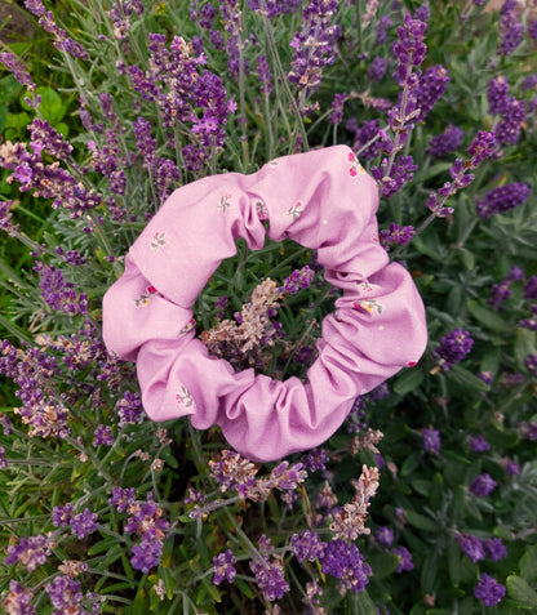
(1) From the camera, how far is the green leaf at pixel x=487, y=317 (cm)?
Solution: 34.7 cm
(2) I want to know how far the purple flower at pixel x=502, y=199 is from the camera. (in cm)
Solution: 32.2 cm
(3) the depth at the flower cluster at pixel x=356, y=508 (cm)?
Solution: 21.7 cm
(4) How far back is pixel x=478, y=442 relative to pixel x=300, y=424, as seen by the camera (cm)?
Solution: 10.1 cm
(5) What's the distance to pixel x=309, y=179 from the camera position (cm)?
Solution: 23.6 cm
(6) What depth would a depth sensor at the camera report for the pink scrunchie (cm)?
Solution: 22.8 cm
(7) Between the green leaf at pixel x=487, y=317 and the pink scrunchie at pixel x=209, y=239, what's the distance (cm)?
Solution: 18.6 cm
